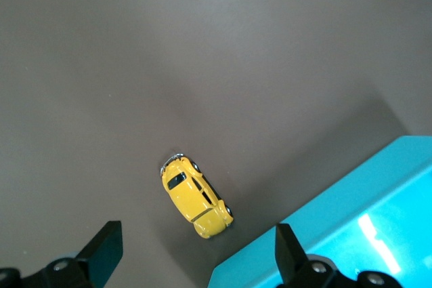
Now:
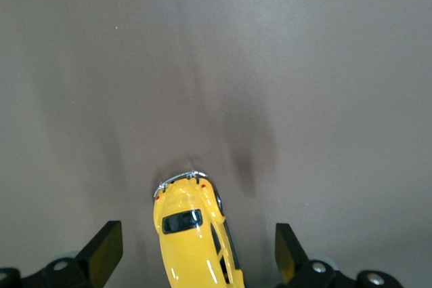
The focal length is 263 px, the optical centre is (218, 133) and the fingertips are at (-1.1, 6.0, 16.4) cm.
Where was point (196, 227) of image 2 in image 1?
[184, 180]
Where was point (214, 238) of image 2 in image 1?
[195, 183]
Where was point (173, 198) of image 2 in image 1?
[169, 171]
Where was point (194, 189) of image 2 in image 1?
[179, 163]
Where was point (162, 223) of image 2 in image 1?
[168, 185]
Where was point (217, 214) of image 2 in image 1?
[195, 172]
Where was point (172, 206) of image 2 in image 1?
[170, 175]
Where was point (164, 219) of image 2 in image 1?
[168, 183]
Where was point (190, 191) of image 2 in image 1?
[177, 165]
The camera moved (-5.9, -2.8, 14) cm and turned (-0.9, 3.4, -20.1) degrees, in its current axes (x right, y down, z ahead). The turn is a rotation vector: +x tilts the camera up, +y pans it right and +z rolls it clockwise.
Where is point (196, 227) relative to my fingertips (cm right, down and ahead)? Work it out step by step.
Same point in image 1: (184, 180)
Lens distortion: small
Corrected for the turn = (184, 180) rotated by (0.9, -3.4, 20.1) degrees = (155, 159)
Shift in y = 159 - 227 = -68 px
Pixels from centre = 159 - 133 = 26 px
Depth = (focal length * move down - pixels from centre * move ahead) / shift = (263 * (-2.8) - 26 * 14) / (-68) = (-736.4 - 364) / (-68) = -1100.4 / (-68) = 16.2 cm
Right of the camera = (x - centre x) * depth / focal length = (196 - 218) * 16.2 / 263 = -1.4 cm
Down from the camera = (y - centre y) * depth / focal length = (227 - 133) * 16.2 / 263 = 5.8 cm
From the fingertips = (right, down, depth) - fingertips = (-1.4, 5.8, 16.2) - (-1.1, 6.0, 16.4) = (-0.3, -0.2, -0.2) cm
Between the fingers? yes
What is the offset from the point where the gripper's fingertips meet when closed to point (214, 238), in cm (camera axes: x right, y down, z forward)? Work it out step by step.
Same point in image 1: (195, 183)
Lens distortion: small
Corrected for the turn = (195, 183) rotated by (0.9, -3.4, 20.1) degrees = (164, 166)
Shift in y = 166 - 238 = -72 px
Pixels from centre = 166 - 133 = 33 px
Depth = (focal length * move down - pixels from centre * move ahead) / shift = (263 * (-2.8) - 33 * 14) / (-72) = (-736.4 - 462) / (-72) = -1198.4 / (-72) = 16.6 cm
Right of the camera = (x - centre x) * depth / focal length = (214 - 218) * 16.6 / 263 = -0.3 cm
Down from the camera = (y - centre y) * depth / focal length = (238 - 133) * 16.6 / 263 = 6.6 cm
From the fingertips = (right, down, depth) - fingertips = (-0.3, 6.6, 16.6) - (-1.1, 6.0, 16.4) = (0.8, 0.6, 0.2) cm
Between the fingers? yes
